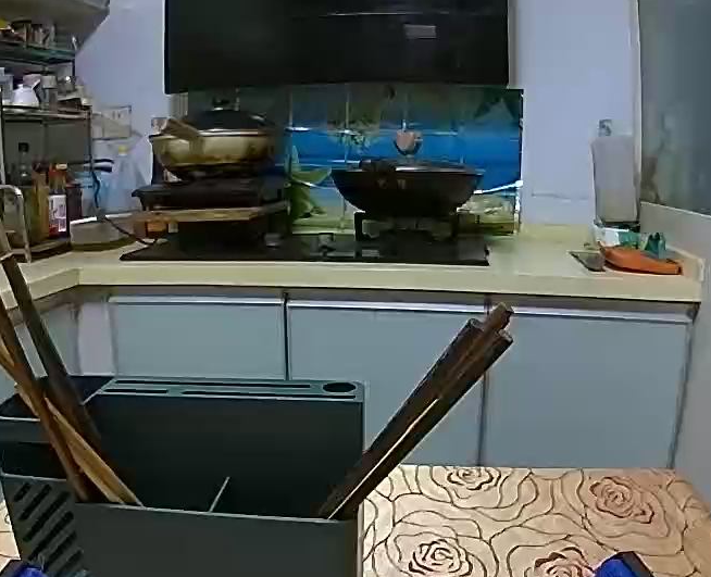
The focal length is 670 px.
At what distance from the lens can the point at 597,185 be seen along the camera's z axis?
1.56m

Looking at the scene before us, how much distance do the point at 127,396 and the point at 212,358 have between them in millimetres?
911

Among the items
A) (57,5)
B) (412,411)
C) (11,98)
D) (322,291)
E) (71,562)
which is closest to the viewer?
(412,411)

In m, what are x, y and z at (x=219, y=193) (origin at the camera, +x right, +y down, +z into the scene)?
(-0.278, -0.199, 1.357)

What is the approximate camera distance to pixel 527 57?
1.59 metres

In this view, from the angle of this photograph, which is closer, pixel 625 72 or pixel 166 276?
pixel 166 276

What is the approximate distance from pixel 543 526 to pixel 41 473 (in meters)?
0.40

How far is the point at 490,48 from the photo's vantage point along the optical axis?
1.50 m

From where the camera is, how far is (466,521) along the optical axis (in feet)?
1.75

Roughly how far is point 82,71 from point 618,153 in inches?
57.53

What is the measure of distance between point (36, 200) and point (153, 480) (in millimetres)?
1306

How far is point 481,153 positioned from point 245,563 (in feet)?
4.81

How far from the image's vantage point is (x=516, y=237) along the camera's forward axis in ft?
5.31

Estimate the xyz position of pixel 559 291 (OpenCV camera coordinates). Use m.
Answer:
(0.357, 0.000, 1.139)

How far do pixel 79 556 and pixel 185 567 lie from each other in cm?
6.7

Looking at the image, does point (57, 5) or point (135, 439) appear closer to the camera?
point (135, 439)

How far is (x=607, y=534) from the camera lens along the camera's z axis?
0.50m

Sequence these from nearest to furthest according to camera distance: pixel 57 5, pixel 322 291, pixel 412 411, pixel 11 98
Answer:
pixel 412 411
pixel 322 291
pixel 11 98
pixel 57 5

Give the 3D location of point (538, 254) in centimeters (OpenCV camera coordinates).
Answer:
(38.4, -7.7, 137.6)

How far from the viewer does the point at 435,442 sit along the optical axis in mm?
1223

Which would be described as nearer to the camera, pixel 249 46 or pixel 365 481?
pixel 365 481

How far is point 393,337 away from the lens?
1199 millimetres

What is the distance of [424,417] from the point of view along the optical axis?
298mm
